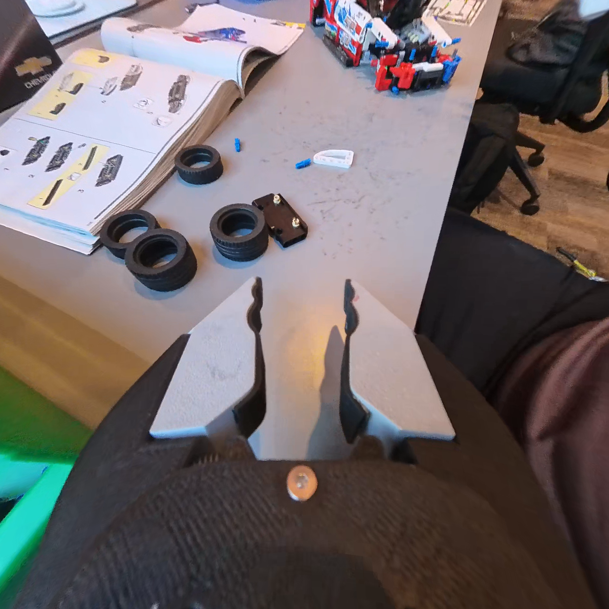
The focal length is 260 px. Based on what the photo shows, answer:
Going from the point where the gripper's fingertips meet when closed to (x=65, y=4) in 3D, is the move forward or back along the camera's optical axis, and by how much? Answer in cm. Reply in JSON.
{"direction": "forward", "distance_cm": 27.5}

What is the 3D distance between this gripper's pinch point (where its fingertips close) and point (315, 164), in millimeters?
174

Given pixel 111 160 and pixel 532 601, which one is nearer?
pixel 532 601

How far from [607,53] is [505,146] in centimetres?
45.1

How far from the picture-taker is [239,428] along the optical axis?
69mm

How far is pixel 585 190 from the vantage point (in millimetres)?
1281

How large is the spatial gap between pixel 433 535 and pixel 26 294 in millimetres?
270

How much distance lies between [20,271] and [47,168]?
0.358 ft

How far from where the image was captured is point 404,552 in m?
0.042

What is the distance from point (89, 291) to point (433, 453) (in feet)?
0.766

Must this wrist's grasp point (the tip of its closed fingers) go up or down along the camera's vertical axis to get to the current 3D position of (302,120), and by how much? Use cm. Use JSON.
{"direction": "up", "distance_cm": 20.3}

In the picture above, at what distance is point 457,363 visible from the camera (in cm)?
25.6

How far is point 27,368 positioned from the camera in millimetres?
162

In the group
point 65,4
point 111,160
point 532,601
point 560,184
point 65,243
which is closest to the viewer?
point 532,601

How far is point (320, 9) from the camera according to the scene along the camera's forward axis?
0.417 meters

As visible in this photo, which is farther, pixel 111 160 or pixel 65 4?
pixel 65 4

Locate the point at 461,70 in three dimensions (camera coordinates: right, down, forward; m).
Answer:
(0.228, -0.338, 0.370)

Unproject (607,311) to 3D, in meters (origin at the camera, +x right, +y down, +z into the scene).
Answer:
(0.294, 0.007, 0.248)

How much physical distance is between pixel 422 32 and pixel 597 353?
0.444m

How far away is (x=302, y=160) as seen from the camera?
10.53 inches

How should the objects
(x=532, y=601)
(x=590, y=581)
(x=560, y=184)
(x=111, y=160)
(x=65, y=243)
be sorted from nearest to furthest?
(x=532, y=601)
(x=590, y=581)
(x=65, y=243)
(x=111, y=160)
(x=560, y=184)

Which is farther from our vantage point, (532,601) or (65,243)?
(65,243)

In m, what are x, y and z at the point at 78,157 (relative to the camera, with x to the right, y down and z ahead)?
(-0.213, -0.139, 0.241)

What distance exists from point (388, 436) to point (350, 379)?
18 mm

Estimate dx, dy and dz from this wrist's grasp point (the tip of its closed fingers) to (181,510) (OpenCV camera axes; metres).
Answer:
(-0.022, 0.052, -0.106)

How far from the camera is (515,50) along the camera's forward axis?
0.889 metres

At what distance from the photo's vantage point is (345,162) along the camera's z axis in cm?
26.2
